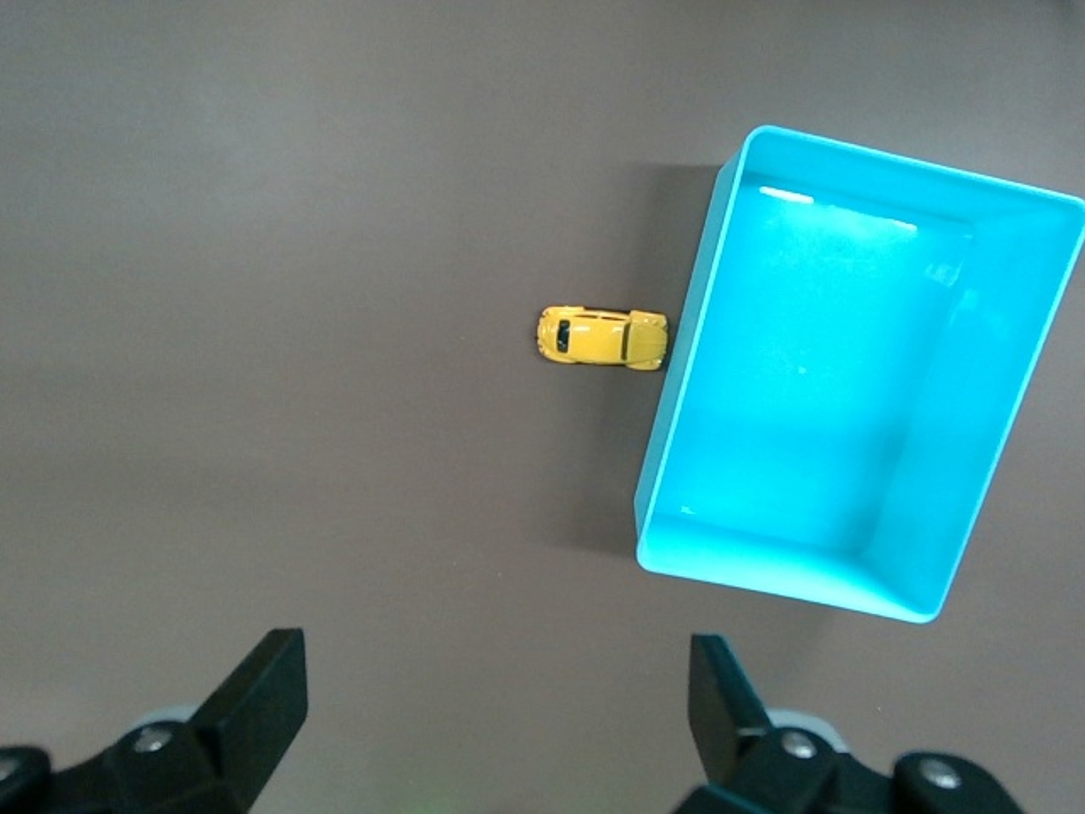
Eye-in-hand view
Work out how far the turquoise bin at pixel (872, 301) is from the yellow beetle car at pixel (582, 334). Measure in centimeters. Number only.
24.8
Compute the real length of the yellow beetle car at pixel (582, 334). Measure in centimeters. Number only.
10.7
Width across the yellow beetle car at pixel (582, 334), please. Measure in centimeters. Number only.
4.4
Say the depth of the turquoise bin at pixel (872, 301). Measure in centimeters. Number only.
54.8
